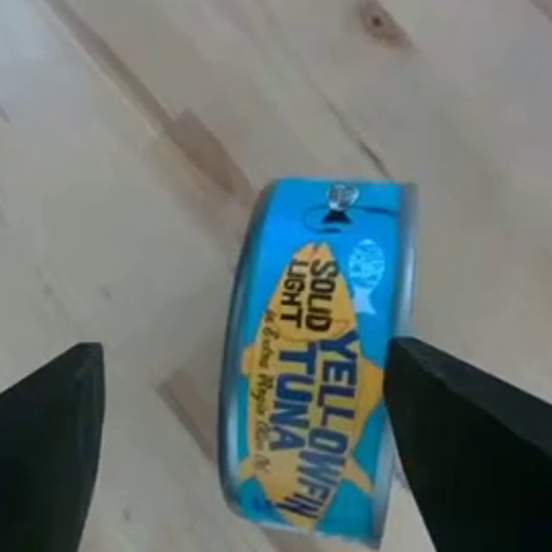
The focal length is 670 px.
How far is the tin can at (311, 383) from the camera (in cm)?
14.1
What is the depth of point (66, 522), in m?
0.084
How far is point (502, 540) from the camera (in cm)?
7.7
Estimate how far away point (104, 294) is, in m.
0.222
